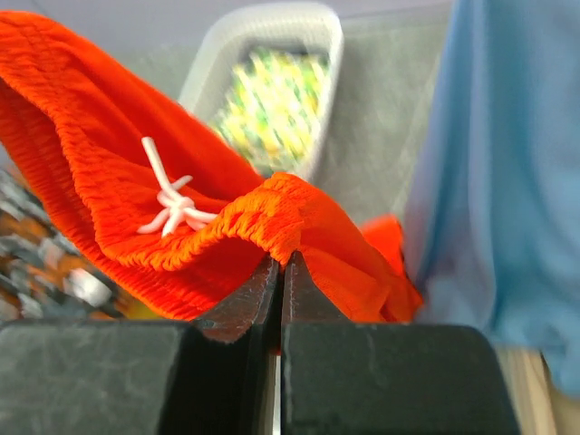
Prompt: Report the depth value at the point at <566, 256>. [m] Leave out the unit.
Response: 0.274

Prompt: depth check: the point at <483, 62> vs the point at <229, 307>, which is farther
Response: point at <483, 62>

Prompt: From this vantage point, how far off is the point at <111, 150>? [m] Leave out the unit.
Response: 0.210

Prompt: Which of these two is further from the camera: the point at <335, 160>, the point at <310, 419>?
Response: point at <335, 160>

